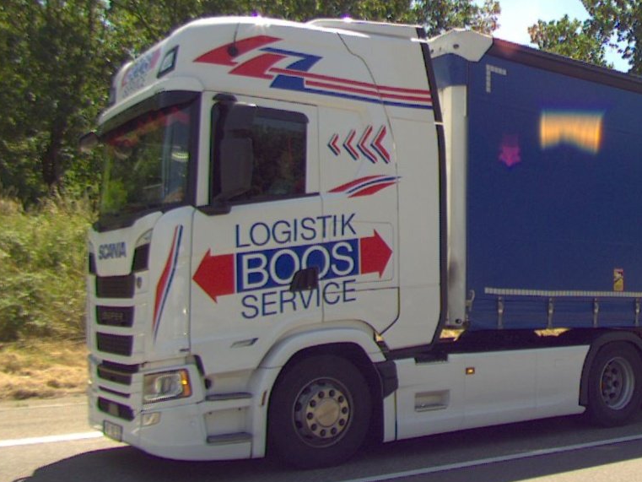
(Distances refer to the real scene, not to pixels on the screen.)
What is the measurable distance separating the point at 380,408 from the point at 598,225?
3.32 metres

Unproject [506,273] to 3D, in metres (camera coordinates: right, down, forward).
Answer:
(1.85, 0.30, 8.26)

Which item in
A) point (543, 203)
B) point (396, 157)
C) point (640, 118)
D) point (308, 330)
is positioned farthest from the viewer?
point (640, 118)

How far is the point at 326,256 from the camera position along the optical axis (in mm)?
7405

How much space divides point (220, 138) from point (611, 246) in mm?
4281

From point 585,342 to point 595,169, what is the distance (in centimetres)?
185

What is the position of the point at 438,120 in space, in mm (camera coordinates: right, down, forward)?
(1126, -1121, 8080)

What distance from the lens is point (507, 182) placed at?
328 inches

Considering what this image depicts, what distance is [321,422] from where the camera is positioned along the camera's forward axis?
743 centimetres

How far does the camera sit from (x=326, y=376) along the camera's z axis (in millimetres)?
7282

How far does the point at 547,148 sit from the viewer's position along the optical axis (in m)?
8.60

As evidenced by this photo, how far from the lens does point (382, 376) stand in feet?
25.1

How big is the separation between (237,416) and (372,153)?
99.3 inches

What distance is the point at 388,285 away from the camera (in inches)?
302

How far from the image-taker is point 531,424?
30.0 ft

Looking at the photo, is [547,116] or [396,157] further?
[547,116]

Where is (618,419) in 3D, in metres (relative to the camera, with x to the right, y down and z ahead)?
(3.45, 2.01, 9.29)

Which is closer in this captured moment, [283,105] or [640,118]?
[283,105]

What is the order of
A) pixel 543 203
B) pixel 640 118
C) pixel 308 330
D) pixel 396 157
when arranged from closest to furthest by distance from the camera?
1. pixel 308 330
2. pixel 396 157
3. pixel 543 203
4. pixel 640 118

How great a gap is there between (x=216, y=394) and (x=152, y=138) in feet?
8.73

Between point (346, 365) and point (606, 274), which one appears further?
point (606, 274)

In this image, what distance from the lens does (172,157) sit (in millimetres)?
8974

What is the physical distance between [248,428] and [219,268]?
1.27 m
